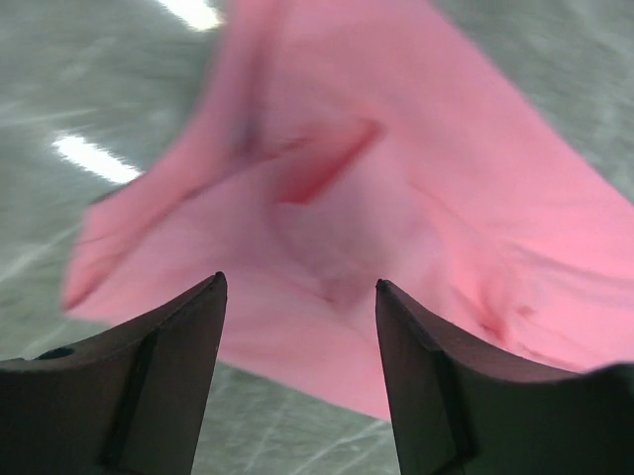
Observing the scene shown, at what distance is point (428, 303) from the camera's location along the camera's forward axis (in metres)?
0.25

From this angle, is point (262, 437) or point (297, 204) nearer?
point (297, 204)

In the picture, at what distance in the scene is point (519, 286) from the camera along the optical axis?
261 millimetres

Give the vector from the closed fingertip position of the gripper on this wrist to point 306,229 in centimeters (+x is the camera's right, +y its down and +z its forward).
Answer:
(0.1, -2.3, 5.4)

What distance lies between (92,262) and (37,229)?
28 mm

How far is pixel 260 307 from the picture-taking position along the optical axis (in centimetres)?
21.5

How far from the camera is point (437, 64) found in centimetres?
19.0

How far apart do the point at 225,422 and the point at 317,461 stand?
0.09 meters

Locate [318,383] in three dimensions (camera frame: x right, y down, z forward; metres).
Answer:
(0.002, 0.094, 0.252)

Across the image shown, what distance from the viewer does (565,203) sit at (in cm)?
24.3

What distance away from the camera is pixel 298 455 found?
0.28 metres

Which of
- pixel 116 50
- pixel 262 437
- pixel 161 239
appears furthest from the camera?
pixel 262 437

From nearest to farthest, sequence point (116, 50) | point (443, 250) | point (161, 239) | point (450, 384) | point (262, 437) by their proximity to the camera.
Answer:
point (450, 384)
point (116, 50)
point (161, 239)
point (443, 250)
point (262, 437)

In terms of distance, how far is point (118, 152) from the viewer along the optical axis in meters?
0.17

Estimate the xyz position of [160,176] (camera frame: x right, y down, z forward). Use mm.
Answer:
(-73, -30, 182)

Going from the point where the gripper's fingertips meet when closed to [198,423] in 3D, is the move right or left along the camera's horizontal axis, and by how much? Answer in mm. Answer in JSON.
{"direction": "left", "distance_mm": 30}

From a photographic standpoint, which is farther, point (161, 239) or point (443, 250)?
point (443, 250)

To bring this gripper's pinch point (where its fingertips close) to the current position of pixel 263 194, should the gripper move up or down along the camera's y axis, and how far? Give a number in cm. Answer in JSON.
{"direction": "up", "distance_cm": 4.0}

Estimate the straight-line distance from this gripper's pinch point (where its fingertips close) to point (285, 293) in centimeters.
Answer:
6.8

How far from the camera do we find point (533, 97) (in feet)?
0.68

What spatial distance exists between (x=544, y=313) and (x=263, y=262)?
0.21 m

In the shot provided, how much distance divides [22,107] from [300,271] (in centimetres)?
14.5

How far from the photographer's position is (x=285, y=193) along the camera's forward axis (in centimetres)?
19.4

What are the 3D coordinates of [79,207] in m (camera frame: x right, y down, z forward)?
(-0.110, -0.015, 0.180)

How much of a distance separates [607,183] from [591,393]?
0.872 ft

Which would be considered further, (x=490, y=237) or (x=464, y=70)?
(x=490, y=237)

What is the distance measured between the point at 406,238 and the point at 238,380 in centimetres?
13.6
